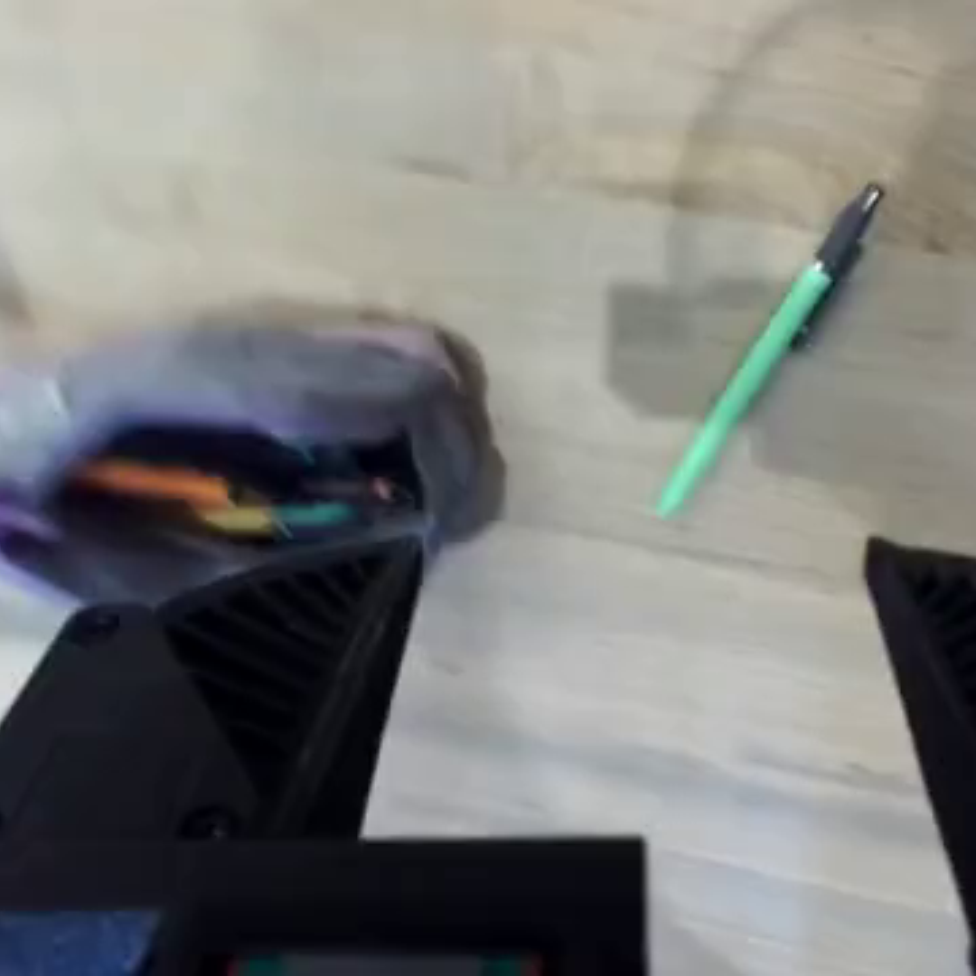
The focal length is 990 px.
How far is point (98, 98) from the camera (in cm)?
38.4
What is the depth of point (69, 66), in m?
0.38
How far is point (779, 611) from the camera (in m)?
0.41
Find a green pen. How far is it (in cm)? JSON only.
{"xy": [784, 337], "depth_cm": 36.5}
